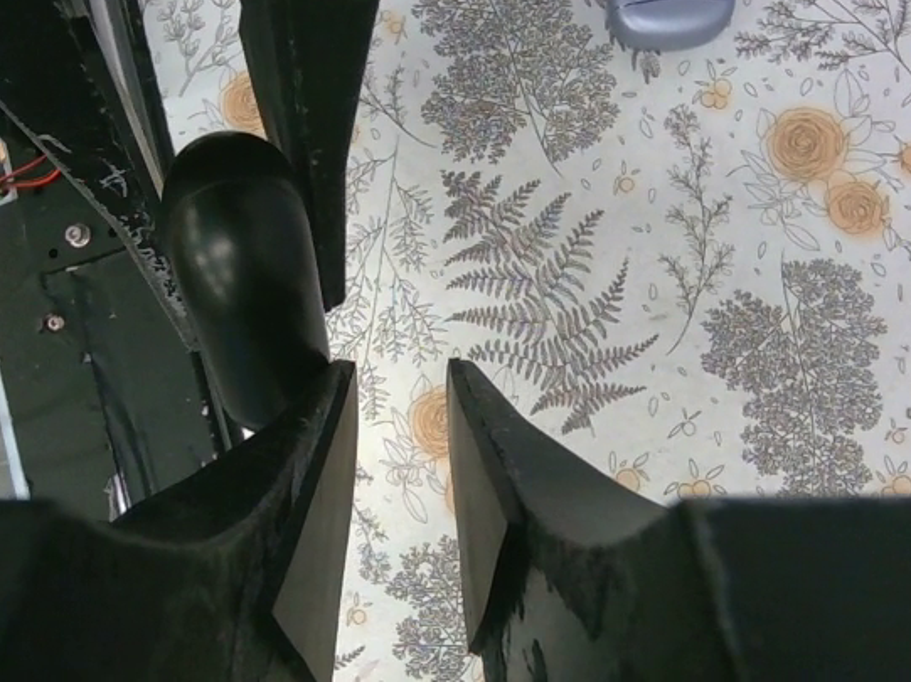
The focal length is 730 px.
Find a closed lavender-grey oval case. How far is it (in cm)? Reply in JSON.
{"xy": [671, 0], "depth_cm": 37.0}
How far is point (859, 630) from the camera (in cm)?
3.0
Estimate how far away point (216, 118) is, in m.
0.430
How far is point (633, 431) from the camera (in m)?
0.380
